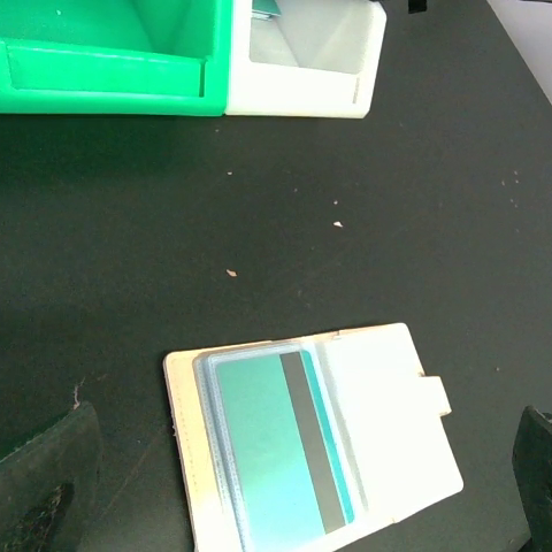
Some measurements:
Question: lateral/vertical alignment correction for the teal credit card @ (290, 495)
Roughly is fine. Spell it out.
Answer: left by zero inches; down by four inches

Question: How far ahead along the tool axis is the teal credit card @ (290, 495) from the TCP? Roughly is fine. Spell it out.
Answer: three inches

